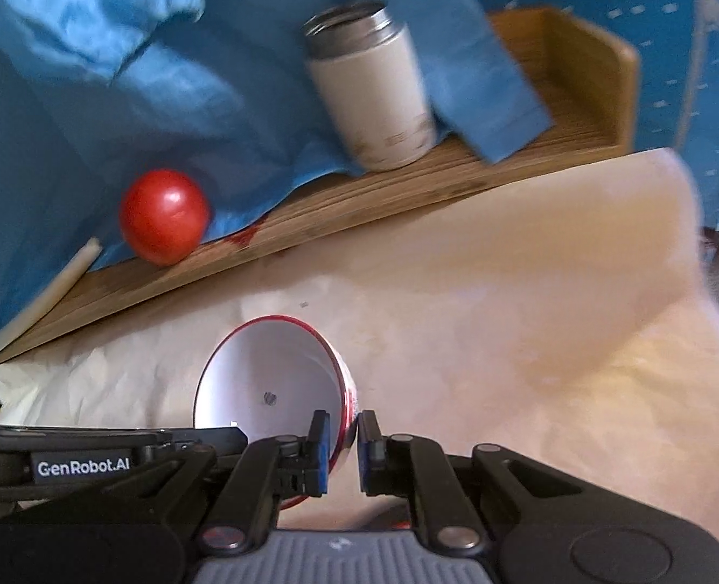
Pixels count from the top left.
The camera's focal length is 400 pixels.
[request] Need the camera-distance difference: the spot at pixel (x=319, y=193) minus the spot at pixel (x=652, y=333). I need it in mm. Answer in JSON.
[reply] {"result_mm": 73}
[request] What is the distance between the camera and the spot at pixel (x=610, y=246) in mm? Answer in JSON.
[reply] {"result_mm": 236}
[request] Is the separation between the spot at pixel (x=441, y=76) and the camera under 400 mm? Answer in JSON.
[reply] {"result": true}
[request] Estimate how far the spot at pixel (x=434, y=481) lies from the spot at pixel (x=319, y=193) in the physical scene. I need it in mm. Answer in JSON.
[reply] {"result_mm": 247}
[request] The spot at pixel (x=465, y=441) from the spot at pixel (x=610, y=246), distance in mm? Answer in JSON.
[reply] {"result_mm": 163}
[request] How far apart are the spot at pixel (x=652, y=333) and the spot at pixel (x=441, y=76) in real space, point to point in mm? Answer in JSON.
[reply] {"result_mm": 231}
